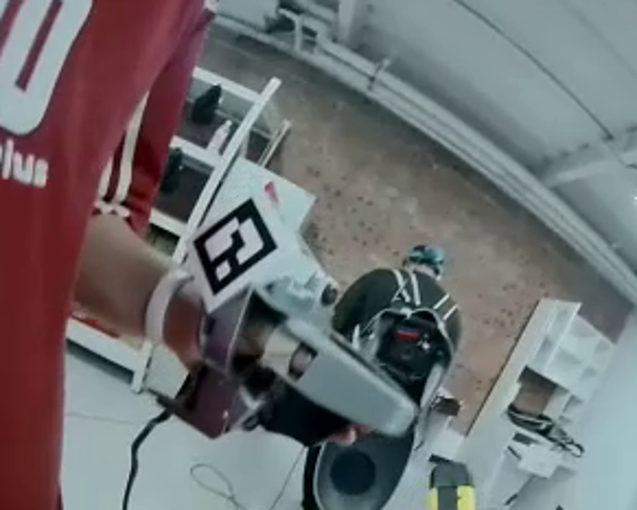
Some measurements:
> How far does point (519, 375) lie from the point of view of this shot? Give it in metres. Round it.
2.32 m
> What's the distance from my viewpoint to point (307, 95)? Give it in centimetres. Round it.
278 cm
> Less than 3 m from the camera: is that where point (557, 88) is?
yep
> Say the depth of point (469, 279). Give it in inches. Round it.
104 in
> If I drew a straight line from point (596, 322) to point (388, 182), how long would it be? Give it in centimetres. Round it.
253 cm
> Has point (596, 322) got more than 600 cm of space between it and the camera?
nope
